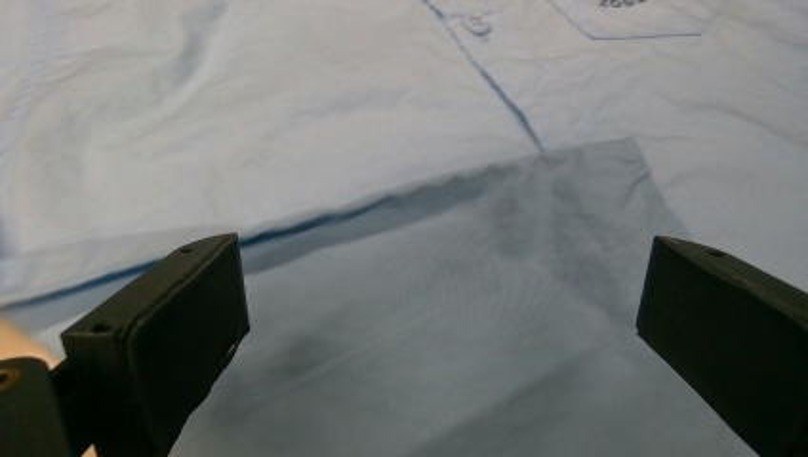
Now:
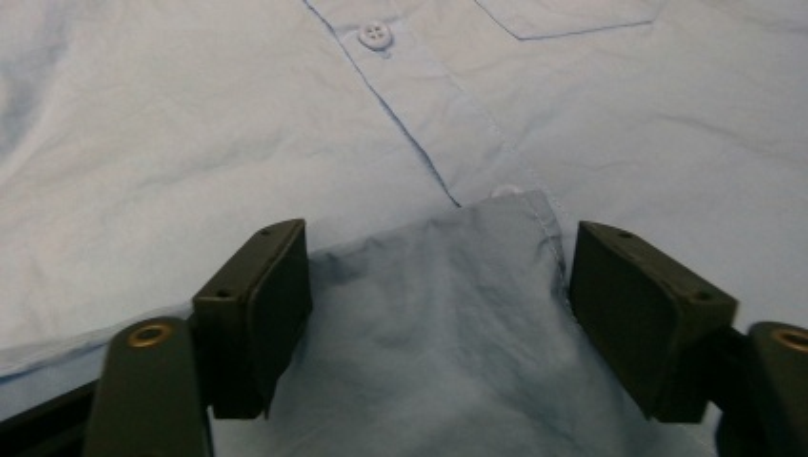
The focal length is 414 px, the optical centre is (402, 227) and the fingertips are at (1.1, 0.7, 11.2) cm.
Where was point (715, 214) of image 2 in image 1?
[751, 182]
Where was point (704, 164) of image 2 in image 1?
[742, 145]
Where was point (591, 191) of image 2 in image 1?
[653, 156]
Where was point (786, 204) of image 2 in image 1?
out of view
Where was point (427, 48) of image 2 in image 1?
[518, 37]
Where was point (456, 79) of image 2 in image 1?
[542, 62]
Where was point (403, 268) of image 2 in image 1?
[515, 192]
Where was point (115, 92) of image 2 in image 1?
[266, 44]
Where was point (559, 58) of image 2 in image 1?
[625, 55]
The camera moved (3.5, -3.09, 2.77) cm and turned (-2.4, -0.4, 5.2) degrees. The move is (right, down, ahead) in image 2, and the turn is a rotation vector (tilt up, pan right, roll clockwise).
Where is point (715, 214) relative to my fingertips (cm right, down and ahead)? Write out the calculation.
In image 1: (751, 182)
Lens distortion: small
Corrected for the turn = (751, 182) rotated by (2.4, 0.4, -5.2) degrees = (752, 132)
Disparity in y = 132 − 214 = -82 px
Pixels from centre = 132 − 227 = -95 px
Depth = (focal length × move down − pixels from centre × move ahead) ÷ disparity = (414 × (-3.09) − (-95) × 2.77) ÷ (-82) = (-1279.26 − (-263.15)) ÷ (-82) = -1016.11 ÷ (-82) = 12.4 cm
Right of the camera = (x − centre x) × depth ÷ focal length = (715 − 402) × 12.4 ÷ 414 = 9.4 cm
Down from the camera = (y − centre y) × depth ÷ focal length = (214 − 227) × 12.4 ÷ 414 = -0.4 cm
From the fingertips = (right, down, depth) − fingertips = (9.4, -0.4, 12.4) − (1.1, 0.7, 11.2) = (8.3, -1.1, 1.2) cm
Between the fingers? no
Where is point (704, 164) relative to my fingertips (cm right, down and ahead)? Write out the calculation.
In image 1: (742, 145)
Lens distortion: small
Corrected for the turn = (742, 145) rotated by (2.4, 0.4, -5.2) degrees = (741, 95)
Disparity in y = 95 − 164 = -69 px
Pixels from centre = 95 − 227 = -132 px
Depth = (focal length × move down − pixels from centre × move ahead) ÷ disparity = (414 × (-3.09) − (-132) × 2.77) ÷ (-69) = (-1279.26 − (-365.64)) ÷ (-69) = -913.62 ÷ (-69) = 13.2 cm
Right of the camera = (x − centre x) × depth ÷ focal length = (704 − 402) × 13.2 ÷ 414 = 9.6 cm
Down from the camera = (y − centre y) × depth ÷ focal length = (164 − 227) × 13.2 ÷ 414 = -2.0 cm
From the fingertips = (right, down, depth) − fingertips = (9.6, -2.0, 13.2) − (1.1, 0.7, 11.2) = (8.5, -2.7, 2.0) cm
Between the fingers? no
